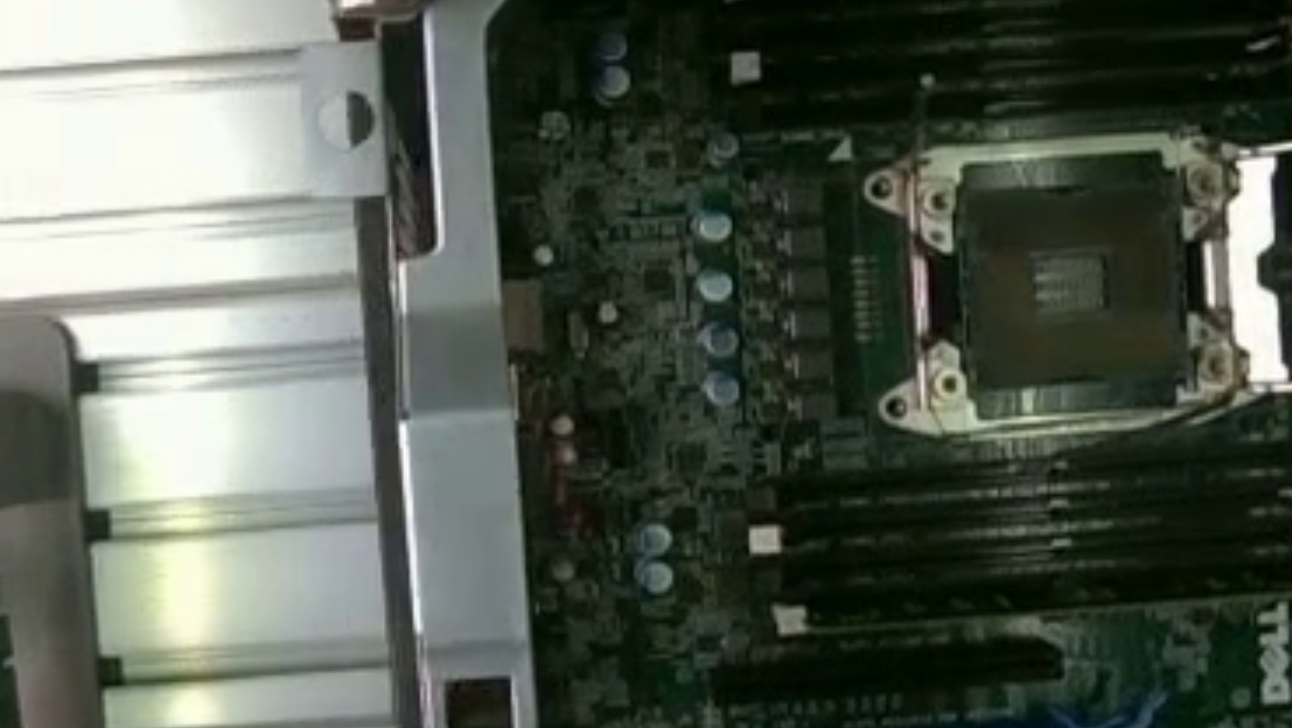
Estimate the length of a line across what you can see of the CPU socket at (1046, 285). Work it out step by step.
True span ≈ 8.0 cm
Edges: (907, 295), (1215, 275)
Span in pixels = √((1215 − 907)² + (295 − 275)²) = 309 px
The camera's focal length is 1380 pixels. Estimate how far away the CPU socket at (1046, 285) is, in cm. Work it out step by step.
Depth = focal length × true span / span in pixels = 1380 × 8.0 / 309 = 35.7 cm
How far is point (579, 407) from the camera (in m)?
0.35
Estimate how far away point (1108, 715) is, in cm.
35.5
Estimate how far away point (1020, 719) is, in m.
0.35
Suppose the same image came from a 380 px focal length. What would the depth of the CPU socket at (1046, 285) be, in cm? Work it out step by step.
Depth = focal length × true span / span in pixels = 380 × 8.0 / 309 = 9.8 cm
